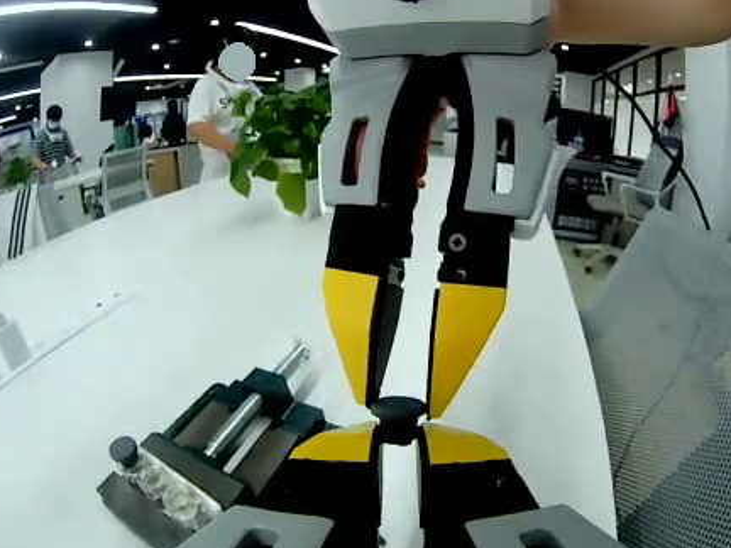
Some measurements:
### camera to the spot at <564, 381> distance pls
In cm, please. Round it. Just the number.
28

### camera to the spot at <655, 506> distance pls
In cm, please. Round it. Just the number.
14

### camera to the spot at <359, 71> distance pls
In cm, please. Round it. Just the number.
12

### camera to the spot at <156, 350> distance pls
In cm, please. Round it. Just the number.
33

